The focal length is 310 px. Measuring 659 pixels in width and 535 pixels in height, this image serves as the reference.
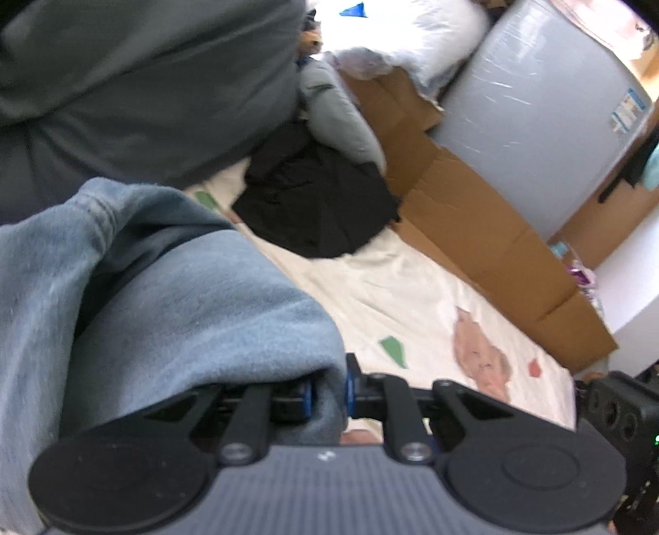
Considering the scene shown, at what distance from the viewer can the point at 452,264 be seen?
0.735 metres

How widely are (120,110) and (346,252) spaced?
0.383 meters

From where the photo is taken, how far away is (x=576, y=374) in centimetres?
62.7

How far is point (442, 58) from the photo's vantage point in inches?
19.88

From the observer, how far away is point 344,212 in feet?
1.622

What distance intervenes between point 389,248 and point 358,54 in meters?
0.455

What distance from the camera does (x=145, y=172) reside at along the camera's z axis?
0.310m

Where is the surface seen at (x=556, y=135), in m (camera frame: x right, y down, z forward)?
(0.561, -0.362, 0.514)

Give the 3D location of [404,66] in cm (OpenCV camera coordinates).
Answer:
(18.1, -49.6, 54.8)

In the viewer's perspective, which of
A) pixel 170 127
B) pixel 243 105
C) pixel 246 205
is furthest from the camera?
pixel 246 205

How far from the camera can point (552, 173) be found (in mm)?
562

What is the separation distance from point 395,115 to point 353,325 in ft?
1.895

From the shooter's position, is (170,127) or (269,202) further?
(269,202)

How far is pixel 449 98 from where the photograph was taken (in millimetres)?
624

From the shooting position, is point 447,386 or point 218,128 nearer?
point 447,386

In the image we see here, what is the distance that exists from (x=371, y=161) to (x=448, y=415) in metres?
0.519

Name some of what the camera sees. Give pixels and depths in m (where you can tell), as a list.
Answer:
- blue-grey sweatshirt (164,296)
- cream bedsheet (411,296): 0.511 m

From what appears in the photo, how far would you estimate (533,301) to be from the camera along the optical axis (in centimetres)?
67.3
